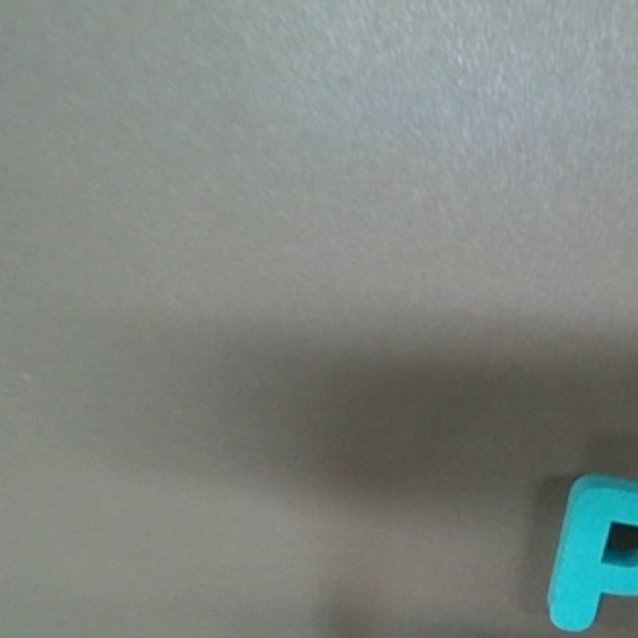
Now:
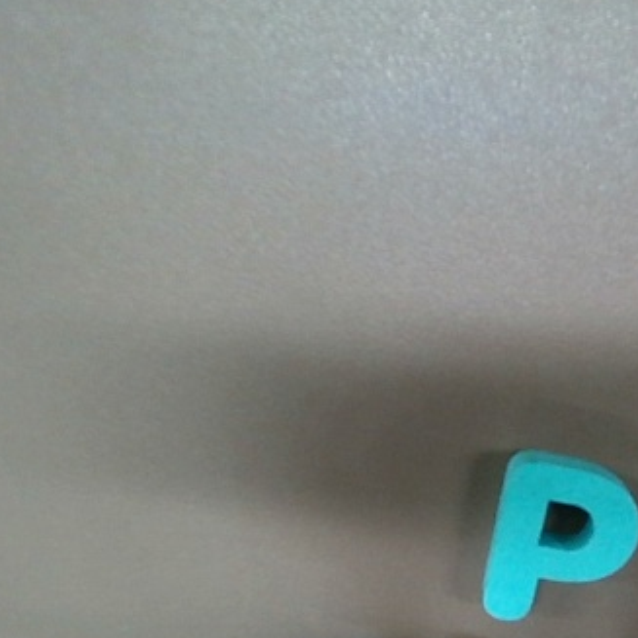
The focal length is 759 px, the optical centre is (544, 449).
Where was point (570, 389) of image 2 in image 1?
[629, 417]
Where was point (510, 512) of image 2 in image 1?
[575, 532]
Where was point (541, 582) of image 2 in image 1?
[603, 596]
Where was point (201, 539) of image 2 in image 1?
[286, 558]
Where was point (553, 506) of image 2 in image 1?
[615, 526]
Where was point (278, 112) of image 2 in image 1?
[361, 167]
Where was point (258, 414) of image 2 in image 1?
[340, 443]
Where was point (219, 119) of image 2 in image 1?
[307, 175]
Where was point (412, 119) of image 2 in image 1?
[485, 172]
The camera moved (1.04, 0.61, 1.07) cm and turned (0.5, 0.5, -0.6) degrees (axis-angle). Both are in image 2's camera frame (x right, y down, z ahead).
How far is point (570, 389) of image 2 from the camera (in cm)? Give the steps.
Same point in image 1: (629, 417)
Lens distortion: small
Without the rotation = (629, 417) rotated by (-0.5, -0.5, 0.6) degrees = (623, 425)
Parallax in x = 623 − 570 = 53 px
Pixels from centre = 623 − 544 = 79 px
Depth = (focal length × move right − pixels from centre × move ahead) / parallax = (759 × 1.04 − 79 × 1.07) / 53 = (789.36 − 84.53) / 53 = 704.83 / 53 = 13.3 cm
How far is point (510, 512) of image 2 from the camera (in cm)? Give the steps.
Same point in image 1: (575, 532)
Lens distortion: small
Without the rotation = (575, 532) rotated by (-0.5, -0.5, 0.6) degrees = (567, 539)
Parallax in x = 567 − 510 = 57 px
Pixels from centre = 567 − 544 = 23 px
Depth = (focal length × move right − pixels from centre × move ahead) / parallax = (759 × 1.04 − 23 × 1.07) / 57 = (789.36 − 24.61) / 57 = 764.75 / 57 = 13.4 cm
